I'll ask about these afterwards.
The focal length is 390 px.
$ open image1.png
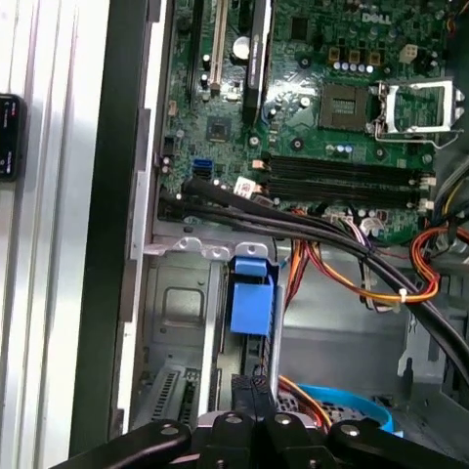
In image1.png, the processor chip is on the right.
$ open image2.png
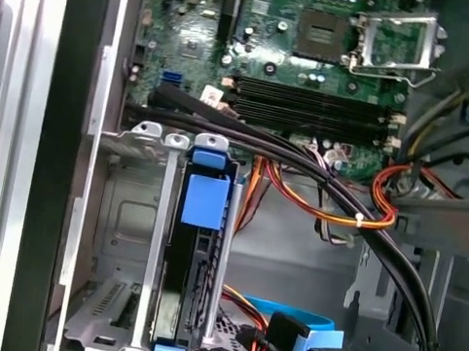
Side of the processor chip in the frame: right.
